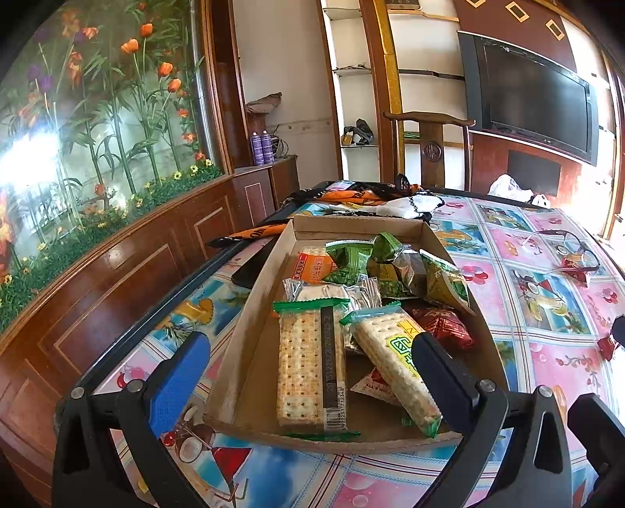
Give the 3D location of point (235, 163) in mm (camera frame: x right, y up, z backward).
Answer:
(-525, 687, -1508)

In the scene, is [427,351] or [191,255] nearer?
[427,351]

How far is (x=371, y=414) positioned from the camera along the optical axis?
145 mm

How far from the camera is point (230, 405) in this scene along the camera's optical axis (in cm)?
15.5

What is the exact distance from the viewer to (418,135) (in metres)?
1.287

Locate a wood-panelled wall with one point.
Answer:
(97,281)

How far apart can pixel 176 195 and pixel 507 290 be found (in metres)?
1.249

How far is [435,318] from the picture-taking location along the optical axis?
0.173m

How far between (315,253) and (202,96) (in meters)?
1.339

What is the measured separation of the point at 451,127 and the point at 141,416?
177.8 cm

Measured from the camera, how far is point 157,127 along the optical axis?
848mm

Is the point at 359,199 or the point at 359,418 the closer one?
the point at 359,418

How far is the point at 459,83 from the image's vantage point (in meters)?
0.974

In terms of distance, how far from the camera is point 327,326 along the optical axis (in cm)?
17.1

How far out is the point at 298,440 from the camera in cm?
10.6

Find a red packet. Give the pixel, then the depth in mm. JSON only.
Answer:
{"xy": [445, 328], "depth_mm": 166}

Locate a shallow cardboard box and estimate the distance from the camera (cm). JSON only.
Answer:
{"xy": [250, 336], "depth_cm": 20.6}

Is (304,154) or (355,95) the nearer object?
(355,95)

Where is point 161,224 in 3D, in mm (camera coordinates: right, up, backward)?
(-654, 170, -891)

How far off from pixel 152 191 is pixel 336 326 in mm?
1098
